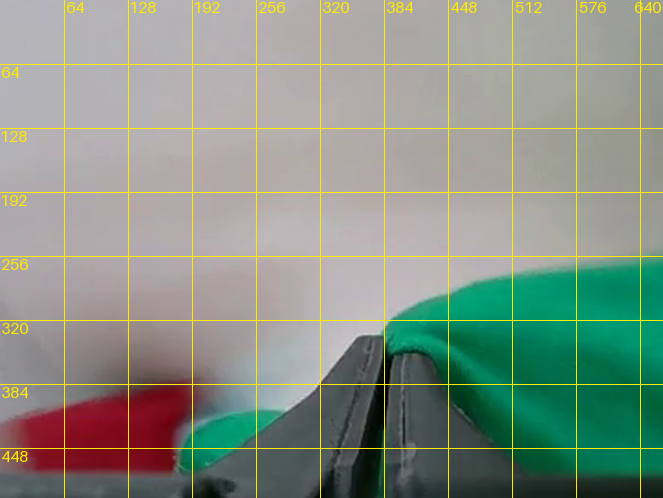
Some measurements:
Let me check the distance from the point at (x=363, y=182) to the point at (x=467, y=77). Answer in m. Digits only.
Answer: 0.120
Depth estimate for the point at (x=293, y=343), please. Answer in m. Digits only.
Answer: 0.701
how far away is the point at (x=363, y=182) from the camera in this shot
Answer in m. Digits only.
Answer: 0.534
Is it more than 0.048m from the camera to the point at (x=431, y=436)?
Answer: Yes.
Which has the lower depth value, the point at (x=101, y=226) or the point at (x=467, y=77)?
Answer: point at (x=467, y=77)
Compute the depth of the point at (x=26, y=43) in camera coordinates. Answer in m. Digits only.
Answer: 0.545
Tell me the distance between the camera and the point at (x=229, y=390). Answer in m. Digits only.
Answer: 0.795
